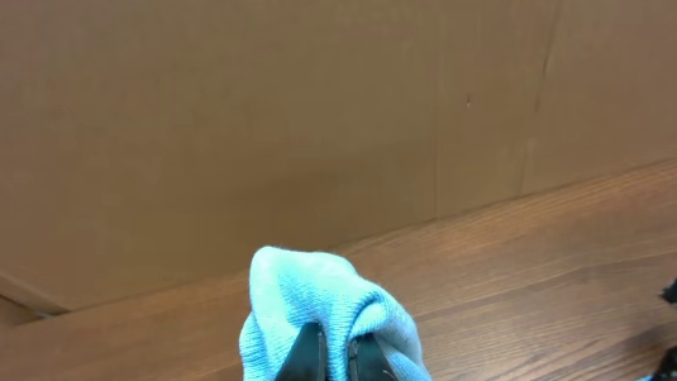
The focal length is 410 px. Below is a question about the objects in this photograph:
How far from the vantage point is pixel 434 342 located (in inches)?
22.37

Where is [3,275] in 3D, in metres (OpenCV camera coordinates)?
(-0.514, 0.130, 0.621)

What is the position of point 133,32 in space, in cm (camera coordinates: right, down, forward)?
(-19.2, -14.8, 38.6)

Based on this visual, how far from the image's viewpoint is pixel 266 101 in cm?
47.3

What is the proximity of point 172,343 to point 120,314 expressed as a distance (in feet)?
0.426

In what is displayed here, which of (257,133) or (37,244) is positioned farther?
(37,244)

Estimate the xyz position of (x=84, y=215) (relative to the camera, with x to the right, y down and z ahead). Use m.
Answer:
(-0.346, 0.034, 0.555)

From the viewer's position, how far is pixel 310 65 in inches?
17.70

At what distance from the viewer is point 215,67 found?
1.408 feet

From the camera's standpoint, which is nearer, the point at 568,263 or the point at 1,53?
the point at 1,53

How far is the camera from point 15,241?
1.871 feet

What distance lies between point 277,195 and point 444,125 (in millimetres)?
253

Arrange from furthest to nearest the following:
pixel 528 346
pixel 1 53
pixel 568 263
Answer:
pixel 568 263 > pixel 528 346 > pixel 1 53

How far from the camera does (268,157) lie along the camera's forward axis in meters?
0.538

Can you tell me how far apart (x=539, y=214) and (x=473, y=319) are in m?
0.223

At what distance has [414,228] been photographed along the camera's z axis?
0.708 metres

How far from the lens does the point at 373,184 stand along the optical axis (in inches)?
24.23

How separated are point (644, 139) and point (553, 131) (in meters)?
0.177

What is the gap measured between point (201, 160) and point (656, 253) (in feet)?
2.143

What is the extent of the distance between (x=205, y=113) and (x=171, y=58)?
0.237 feet

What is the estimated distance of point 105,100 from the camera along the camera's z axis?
433 mm

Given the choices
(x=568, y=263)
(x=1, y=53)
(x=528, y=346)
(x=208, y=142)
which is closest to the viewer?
(x=1, y=53)

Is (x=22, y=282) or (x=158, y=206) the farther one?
(x=22, y=282)
